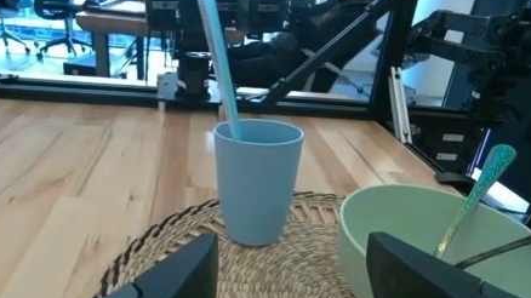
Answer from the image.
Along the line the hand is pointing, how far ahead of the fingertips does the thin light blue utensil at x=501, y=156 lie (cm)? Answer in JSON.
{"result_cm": 22.9}
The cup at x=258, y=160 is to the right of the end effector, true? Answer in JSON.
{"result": false}
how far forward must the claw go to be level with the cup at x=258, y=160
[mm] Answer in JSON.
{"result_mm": 209}
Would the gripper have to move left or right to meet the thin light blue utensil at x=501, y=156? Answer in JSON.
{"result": "right"}
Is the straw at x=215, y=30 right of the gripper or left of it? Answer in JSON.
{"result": "left"}
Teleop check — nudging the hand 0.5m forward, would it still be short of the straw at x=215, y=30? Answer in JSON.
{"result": false}
